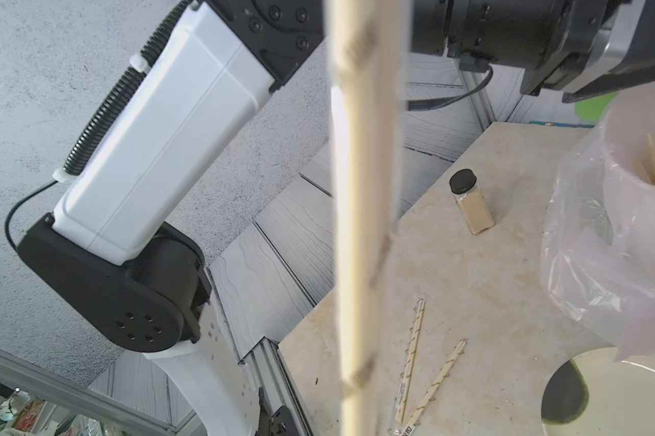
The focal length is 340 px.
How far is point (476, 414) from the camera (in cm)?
43.2
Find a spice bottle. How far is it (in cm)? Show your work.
Location: (470, 199)
Edges: (458, 171), (483, 230)
Apparent size = √((483 - 458)² + (230 - 171)²) = 64 px
Real size ≈ 10.8 cm
Depth = focal length · real size / apparent size = 340 · 10.8 / 64 = 57.4 cm
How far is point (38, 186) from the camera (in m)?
0.511
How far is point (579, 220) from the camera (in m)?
0.260
